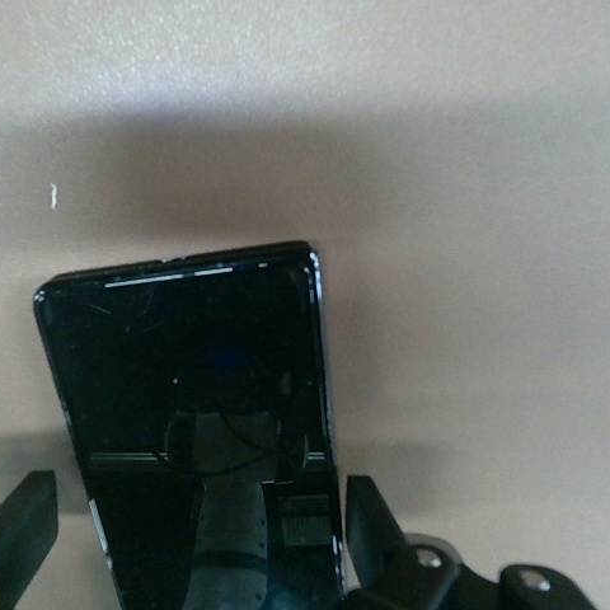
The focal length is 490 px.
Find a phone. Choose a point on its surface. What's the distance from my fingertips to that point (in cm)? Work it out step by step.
Where the fingertips would meet: pixel (205, 486), depth ≈ 16.4 cm
Phone: pixel (188, 361), depth ≈ 12.7 cm
Forward = object depth − fingertip depth = 12.7 − 16.4 = -3.7 cm
Right of the fingertips ≈ -0.2 cm
Down from the fingertips ≈ -4.6 cm
Distance = √(forward² + right² + down²) = √((-3.7)² + (-0.2)² + (-4.6)²) = 5.9 cm
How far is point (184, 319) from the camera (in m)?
0.123
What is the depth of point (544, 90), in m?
0.113
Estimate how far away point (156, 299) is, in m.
0.121
